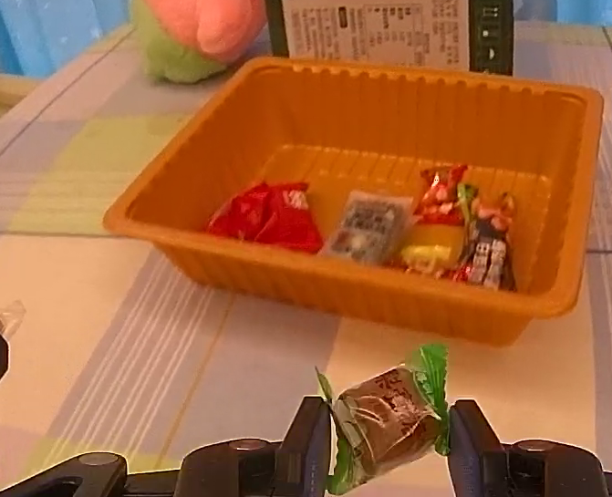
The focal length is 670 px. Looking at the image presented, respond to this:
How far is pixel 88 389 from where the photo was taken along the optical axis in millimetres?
385

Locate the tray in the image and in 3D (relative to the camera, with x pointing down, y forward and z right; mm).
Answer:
(171, 196), at (-33, 439, -87)

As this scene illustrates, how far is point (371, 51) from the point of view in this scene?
0.547m

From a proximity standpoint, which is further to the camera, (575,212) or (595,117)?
(595,117)

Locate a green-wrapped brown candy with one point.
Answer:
(386, 414)

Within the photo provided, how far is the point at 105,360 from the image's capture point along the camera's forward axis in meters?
0.401

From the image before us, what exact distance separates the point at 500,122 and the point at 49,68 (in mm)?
1203

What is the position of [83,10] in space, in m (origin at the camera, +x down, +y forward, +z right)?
(-0.469, 1.261, -0.453)

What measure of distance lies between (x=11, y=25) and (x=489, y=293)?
139.7cm

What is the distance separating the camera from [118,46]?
816mm

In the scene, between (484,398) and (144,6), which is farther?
(144,6)

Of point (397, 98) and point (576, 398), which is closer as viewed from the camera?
point (576, 398)

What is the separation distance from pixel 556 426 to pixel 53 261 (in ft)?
1.193

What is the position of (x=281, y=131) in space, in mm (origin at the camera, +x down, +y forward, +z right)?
(-92, 537, -20)

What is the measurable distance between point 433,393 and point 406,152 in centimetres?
37.8

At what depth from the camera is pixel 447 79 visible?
1.530 feet

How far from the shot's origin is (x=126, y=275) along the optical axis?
0.462m

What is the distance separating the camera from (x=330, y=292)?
377 millimetres

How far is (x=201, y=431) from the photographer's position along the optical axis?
35.2cm
